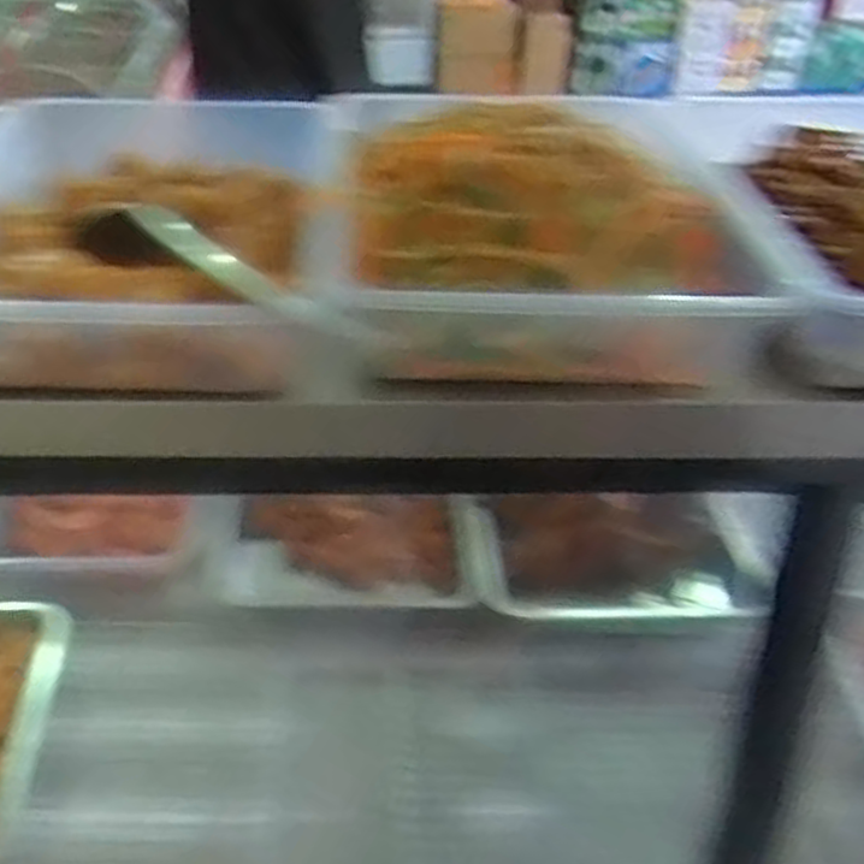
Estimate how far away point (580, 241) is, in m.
0.488
